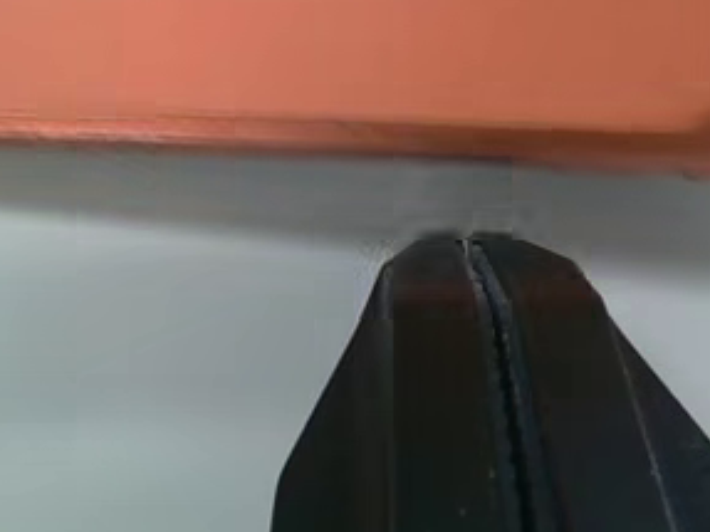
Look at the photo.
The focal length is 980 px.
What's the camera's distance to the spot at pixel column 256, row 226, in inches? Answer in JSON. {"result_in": 4}
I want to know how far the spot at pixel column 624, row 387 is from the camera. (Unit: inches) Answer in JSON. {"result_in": 3}
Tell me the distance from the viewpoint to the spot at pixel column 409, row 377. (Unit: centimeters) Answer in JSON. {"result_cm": 7}
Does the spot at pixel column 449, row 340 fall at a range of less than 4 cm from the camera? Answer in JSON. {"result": false}
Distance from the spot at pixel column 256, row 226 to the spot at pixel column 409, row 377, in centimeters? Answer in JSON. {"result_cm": 4}
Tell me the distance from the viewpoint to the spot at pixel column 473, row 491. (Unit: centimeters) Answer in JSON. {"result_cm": 6}
